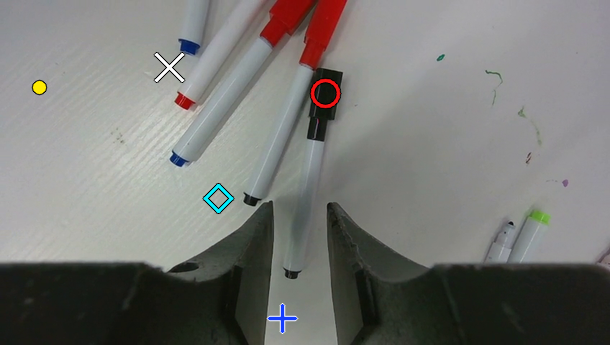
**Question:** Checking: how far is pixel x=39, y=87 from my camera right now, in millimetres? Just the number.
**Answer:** 145

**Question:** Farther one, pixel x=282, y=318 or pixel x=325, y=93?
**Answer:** pixel x=282, y=318

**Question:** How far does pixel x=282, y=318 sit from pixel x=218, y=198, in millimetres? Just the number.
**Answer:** 74

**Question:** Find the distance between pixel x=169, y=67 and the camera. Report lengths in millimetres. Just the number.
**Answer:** 149

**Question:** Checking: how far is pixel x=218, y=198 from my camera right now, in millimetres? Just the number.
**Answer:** 157

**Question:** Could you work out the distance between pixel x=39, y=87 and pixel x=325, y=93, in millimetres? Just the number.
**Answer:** 135

